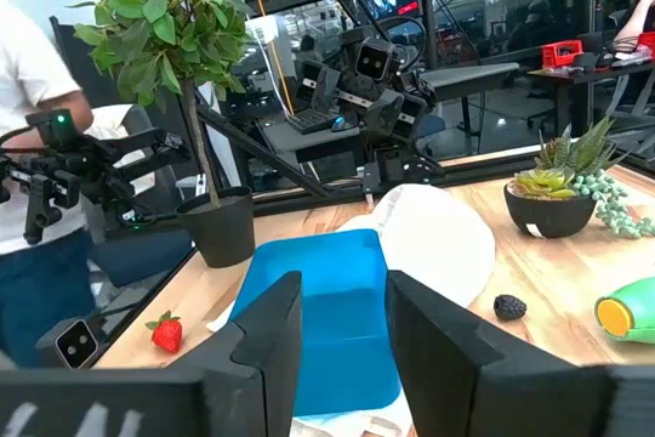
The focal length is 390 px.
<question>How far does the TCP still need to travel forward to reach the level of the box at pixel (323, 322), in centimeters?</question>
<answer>23.2</answer>
